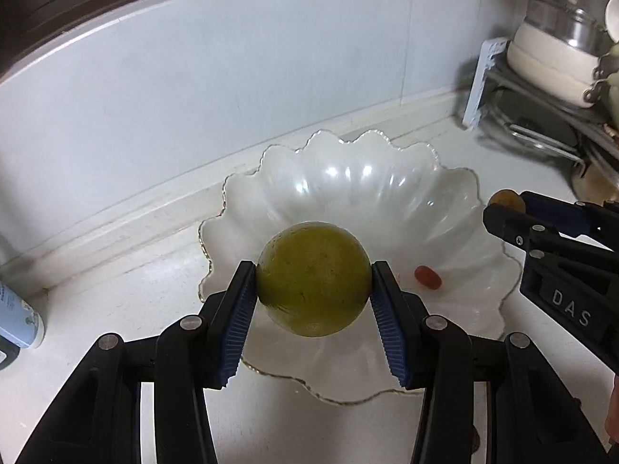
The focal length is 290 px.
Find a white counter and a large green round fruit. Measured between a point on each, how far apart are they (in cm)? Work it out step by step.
White counter: pixel (126, 288), depth: about 27.1 cm
Large green round fruit: pixel (314, 279), depth: about 9.4 cm
Difference in the image plane: about 22.7 cm
Depth difference = 27.1 - 9.4 = 17.7 cm
Total distance = sqrt(difference in the image plane^2 + depth difference^2) = sqrt(22.7^2 + 17.7^2) = 28.8 cm
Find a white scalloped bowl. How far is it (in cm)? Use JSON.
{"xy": [364, 174], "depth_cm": 33.9}
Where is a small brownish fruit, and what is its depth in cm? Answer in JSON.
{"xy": [507, 198], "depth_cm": 15.3}
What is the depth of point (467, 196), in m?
0.280
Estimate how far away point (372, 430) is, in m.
0.176
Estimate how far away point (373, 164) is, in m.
0.337
